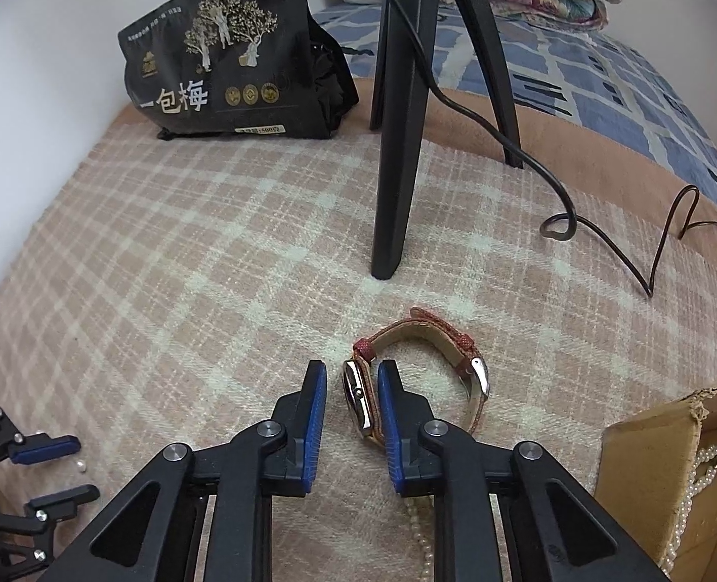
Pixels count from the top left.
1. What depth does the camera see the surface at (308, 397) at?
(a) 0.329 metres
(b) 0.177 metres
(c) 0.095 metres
c
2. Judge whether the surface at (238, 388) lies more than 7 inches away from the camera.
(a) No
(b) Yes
a
